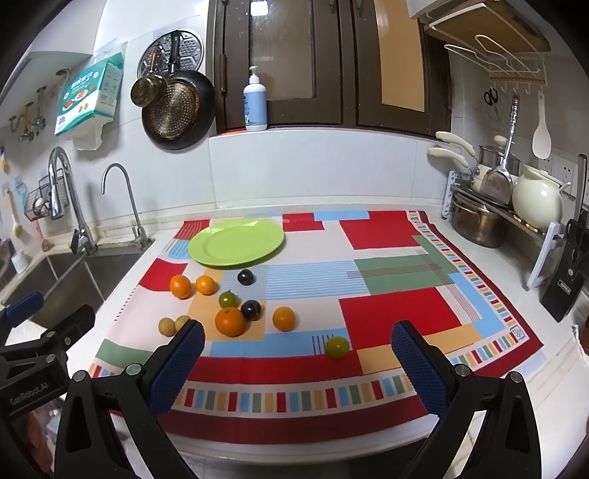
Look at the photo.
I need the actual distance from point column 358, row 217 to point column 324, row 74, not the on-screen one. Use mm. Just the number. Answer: 426
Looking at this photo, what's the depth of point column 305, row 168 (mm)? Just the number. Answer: 566
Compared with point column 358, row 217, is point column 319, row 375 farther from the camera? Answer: No
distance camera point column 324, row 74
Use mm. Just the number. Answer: 483
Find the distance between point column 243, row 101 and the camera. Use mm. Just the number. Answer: 510
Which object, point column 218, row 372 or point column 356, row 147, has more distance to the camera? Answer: point column 356, row 147
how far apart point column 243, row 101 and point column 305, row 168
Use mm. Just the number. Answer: 268
